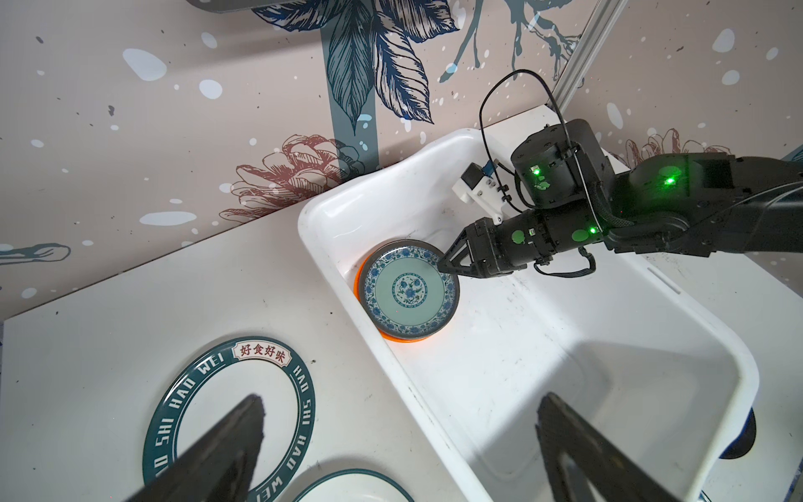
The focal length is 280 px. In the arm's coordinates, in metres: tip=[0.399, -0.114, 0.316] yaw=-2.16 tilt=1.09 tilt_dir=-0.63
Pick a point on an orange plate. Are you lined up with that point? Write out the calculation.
Orange plate: at (402, 340)
Going straight down, the gripper lands at: (379, 449)
Offset right in the picture ≈ 0.028 m
Offset up in the picture ≈ 0.116 m
Picture right, in the arm's axes = (cos(yaw), sin(yaw)) = (cos(-2.16), sin(-2.16)) = (-0.556, -0.831)
Picture up, in the arm's axes = (-sin(yaw), cos(yaw)) = (0.831, -0.556)
Move = offset right · picture right + offset up · picture up = 0.028 · (-0.556, -0.831) + 0.116 · (0.831, -0.556) = (0.081, -0.088) m
Goal = tip + move = (0.399, -0.114) + (0.081, -0.088) = (0.480, -0.202) m
Length of the move = √(0.081² + (-0.088)²) = 0.120 m
Lined up (within 0.02 m)? 0.120 ≥ 0.02, so no
